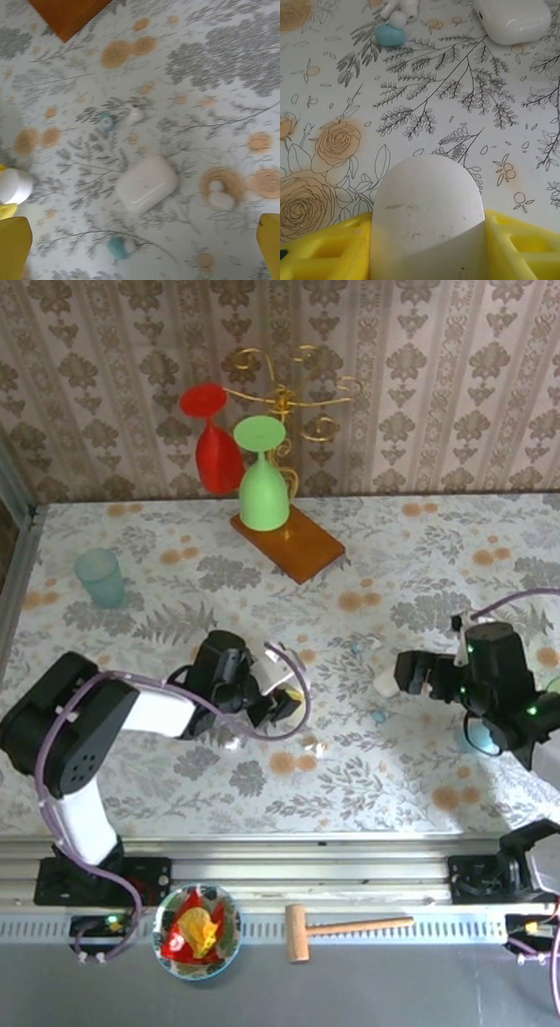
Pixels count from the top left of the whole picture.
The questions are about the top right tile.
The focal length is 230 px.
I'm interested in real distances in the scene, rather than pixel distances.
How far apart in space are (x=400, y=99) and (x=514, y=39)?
91mm

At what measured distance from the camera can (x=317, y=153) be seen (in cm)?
13.3

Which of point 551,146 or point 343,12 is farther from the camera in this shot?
point 343,12

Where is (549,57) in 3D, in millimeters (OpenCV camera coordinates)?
(91, -58, 157)

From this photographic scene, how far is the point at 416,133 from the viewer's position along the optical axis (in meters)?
0.135

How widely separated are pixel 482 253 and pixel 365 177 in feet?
0.243

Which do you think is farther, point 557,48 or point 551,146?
point 557,48

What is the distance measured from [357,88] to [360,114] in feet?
0.069

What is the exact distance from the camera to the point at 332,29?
18.6 centimetres

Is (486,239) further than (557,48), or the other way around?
(557,48)

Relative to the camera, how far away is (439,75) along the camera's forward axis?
15.5 centimetres

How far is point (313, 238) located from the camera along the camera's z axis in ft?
0.225

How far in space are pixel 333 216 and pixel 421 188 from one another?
61 mm

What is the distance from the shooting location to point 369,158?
0.129m

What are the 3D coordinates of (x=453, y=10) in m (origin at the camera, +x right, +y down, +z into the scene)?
(0.028, -0.108, 0.188)

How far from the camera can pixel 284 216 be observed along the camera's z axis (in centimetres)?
11.7

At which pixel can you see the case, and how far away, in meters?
(515, 21), 0.149 meters

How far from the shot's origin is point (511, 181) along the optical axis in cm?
11.7
